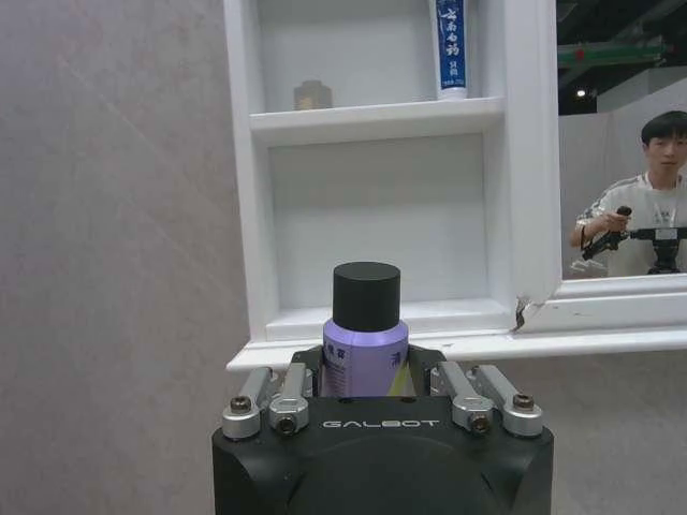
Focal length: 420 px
Of the point at (382, 189) and the point at (647, 311), the shallower in depth is the point at (647, 311).
When the small jar at (312, 96) and the point at (174, 474) are compared by camera distance, the farther is the point at (174, 474).
The camera's distance to the point at (55, 115) comes out to 0.551 m.
Measured in 3D, the distance from the small jar at (312, 96) to the point at (647, 311) is 0.412 m.
The point at (291, 140) lies at roughly 0.498 m from the camera.
The photo places the point at (653, 20) at a depth of 0.439 m.
